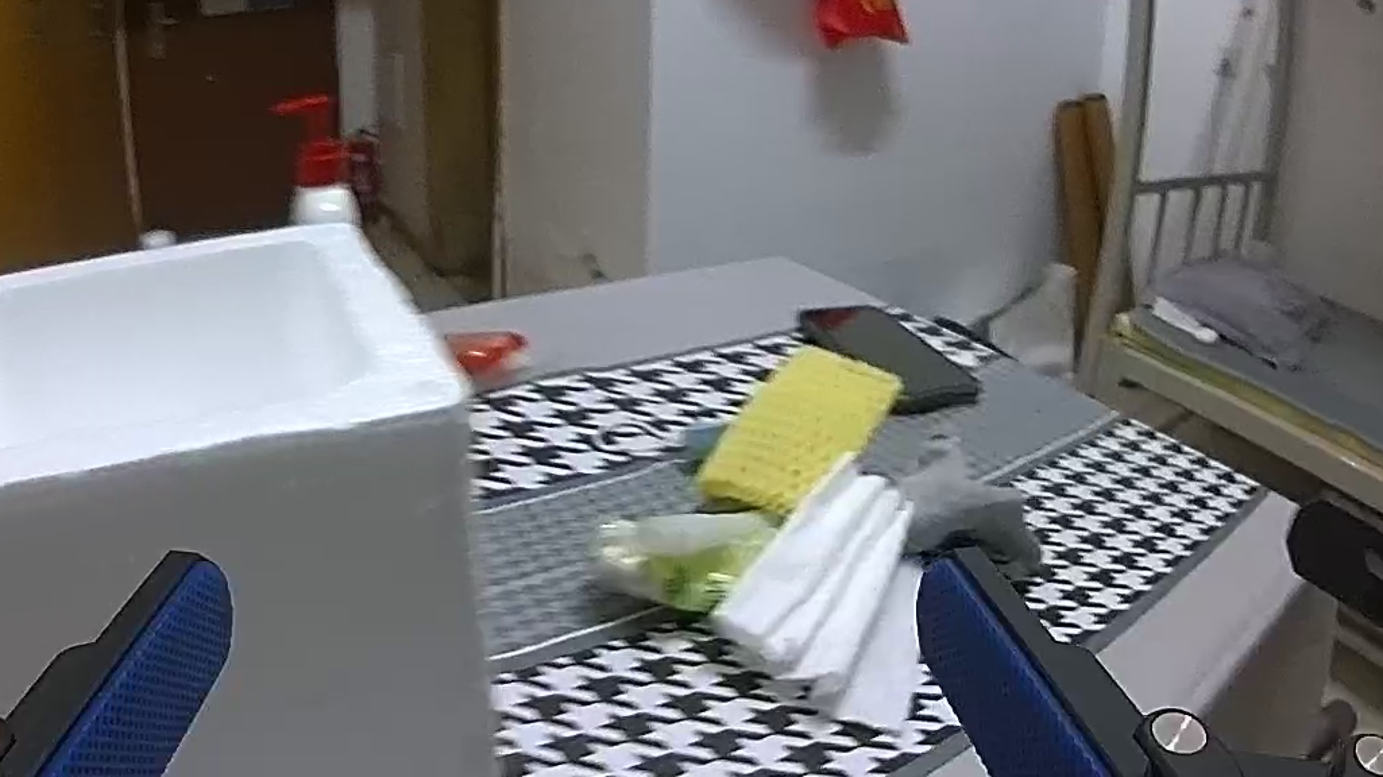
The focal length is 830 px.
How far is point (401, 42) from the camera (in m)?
3.215
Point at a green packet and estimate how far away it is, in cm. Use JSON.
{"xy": [682, 557], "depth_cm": 33.1}
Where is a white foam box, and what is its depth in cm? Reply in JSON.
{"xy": [43, 515], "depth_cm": 14.8}
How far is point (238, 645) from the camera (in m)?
0.177
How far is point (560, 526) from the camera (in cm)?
40.9
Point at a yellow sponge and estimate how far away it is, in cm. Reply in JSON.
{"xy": [816, 412], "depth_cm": 40.7}
